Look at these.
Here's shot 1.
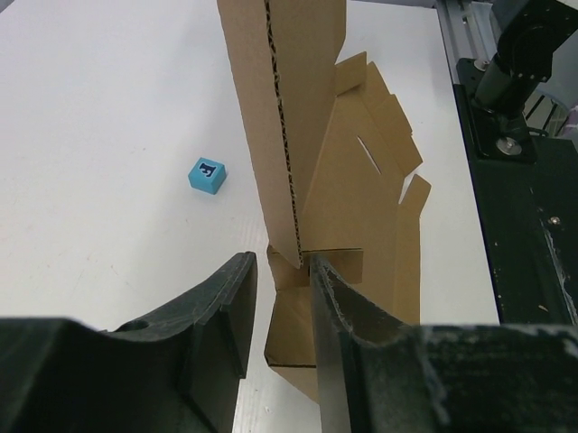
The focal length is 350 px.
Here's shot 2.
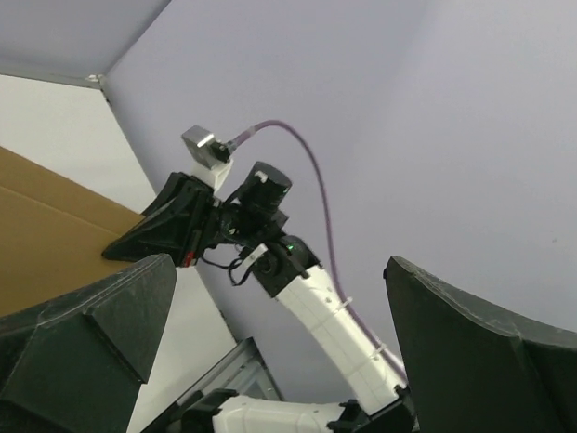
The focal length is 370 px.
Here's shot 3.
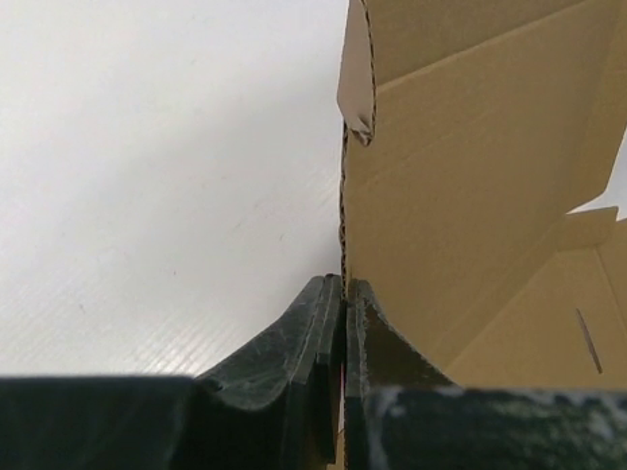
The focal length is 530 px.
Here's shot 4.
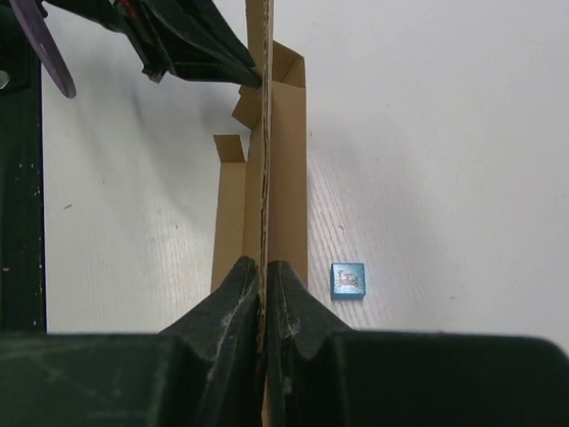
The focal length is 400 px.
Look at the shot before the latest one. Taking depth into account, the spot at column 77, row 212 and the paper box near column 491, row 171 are 24 centimetres apart.
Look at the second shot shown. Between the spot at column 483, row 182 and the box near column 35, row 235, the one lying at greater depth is the spot at column 483, row 182.
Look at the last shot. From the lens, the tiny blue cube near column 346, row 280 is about 35 centimetres away.
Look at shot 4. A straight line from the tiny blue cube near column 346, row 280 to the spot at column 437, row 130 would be 19 centimetres long.
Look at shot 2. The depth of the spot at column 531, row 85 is 55 centimetres.
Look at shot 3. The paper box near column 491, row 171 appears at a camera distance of 20 centimetres.
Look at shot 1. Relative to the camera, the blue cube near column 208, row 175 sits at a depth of 37 centimetres.
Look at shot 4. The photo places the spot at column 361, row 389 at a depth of 3 centimetres.
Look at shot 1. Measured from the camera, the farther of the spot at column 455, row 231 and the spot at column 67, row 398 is the spot at column 455, row 231.
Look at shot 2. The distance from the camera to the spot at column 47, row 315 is 8 centimetres.
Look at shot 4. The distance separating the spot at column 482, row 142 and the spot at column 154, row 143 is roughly 34 centimetres.
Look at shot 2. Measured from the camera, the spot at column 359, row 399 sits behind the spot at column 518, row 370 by 36 centimetres.
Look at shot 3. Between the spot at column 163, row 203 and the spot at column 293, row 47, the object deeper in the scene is the spot at column 293, row 47.
